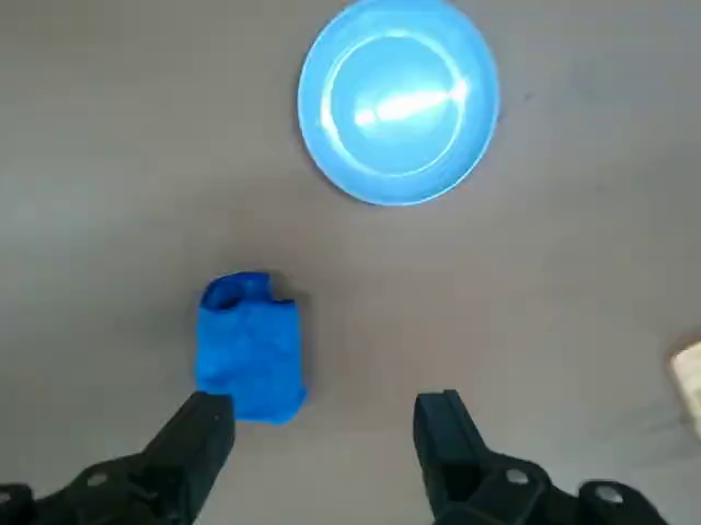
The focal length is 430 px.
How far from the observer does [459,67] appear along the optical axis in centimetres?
42.2

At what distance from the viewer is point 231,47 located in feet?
1.35

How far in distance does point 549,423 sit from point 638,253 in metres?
0.24

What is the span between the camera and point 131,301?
47.4 cm

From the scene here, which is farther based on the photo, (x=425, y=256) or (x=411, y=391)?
(x=411, y=391)

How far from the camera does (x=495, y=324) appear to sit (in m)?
0.51

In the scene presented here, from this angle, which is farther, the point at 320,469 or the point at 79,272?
the point at 320,469

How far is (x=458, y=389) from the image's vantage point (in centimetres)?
52.9

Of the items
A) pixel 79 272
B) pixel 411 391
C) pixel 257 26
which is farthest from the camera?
pixel 411 391

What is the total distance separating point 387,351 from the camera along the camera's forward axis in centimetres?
50.9

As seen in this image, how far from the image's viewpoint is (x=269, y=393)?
0.48m

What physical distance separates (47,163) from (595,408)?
2.312 ft

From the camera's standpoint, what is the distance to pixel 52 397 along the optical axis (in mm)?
499

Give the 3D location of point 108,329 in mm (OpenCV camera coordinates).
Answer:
(-280, 72, 481)

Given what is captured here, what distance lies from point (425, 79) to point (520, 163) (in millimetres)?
139

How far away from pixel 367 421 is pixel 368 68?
40.9 centimetres

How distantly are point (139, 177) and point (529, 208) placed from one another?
423 millimetres

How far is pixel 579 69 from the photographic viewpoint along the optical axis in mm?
439

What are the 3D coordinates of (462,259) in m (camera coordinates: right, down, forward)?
(0.124, -0.008, 0.485)

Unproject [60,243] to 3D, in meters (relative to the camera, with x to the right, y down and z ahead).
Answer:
(-0.315, -0.026, 0.452)

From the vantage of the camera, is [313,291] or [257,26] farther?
[313,291]

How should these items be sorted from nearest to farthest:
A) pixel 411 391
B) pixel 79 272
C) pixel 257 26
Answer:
1. pixel 257 26
2. pixel 79 272
3. pixel 411 391

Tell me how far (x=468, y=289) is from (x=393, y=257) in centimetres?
9.7
